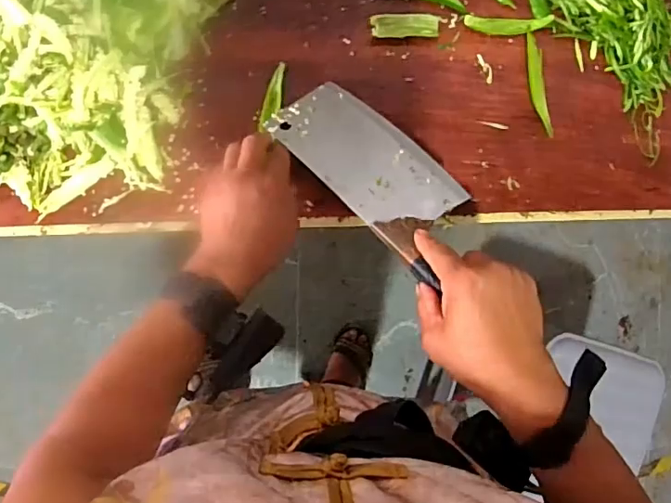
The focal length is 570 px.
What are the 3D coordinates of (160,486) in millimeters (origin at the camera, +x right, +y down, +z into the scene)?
(-86, 125, 271)

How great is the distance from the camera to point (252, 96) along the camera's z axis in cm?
51.9

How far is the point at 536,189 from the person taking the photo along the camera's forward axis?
1.867 feet

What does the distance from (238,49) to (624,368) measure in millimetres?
790

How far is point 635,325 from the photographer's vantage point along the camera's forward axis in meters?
1.37

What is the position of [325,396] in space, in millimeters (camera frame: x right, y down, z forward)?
(-5, 106, 414)

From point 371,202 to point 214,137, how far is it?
162mm

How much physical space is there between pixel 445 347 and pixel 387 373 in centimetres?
88.6

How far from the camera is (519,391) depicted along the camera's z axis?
1.147 ft

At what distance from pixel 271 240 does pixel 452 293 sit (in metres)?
0.15

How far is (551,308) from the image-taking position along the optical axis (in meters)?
1.30

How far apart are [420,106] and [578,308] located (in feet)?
3.26

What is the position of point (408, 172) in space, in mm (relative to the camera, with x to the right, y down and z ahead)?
(63, -65, 481)

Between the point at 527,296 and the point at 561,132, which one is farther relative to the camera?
the point at 561,132

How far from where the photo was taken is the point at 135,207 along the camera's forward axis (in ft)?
1.66

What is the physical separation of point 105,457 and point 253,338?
153 mm

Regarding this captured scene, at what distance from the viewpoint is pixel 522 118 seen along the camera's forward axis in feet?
1.87

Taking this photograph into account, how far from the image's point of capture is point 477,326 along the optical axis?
0.36 meters

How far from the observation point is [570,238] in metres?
1.35
